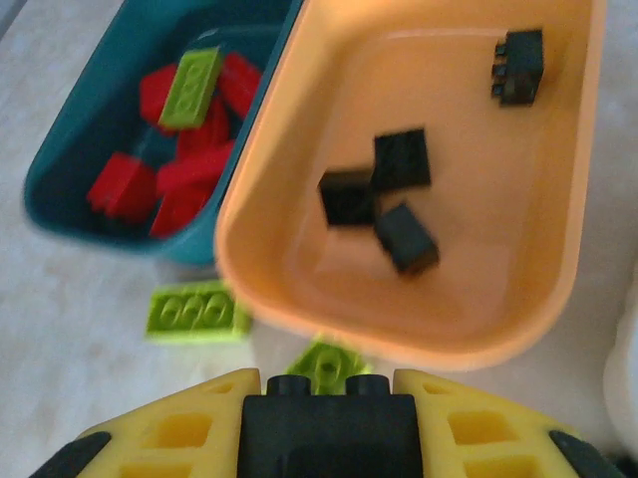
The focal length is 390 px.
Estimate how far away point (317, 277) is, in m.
0.24
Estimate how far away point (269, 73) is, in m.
0.23
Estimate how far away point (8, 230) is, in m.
0.36
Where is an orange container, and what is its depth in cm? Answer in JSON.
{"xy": [369, 69], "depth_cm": 28.9}
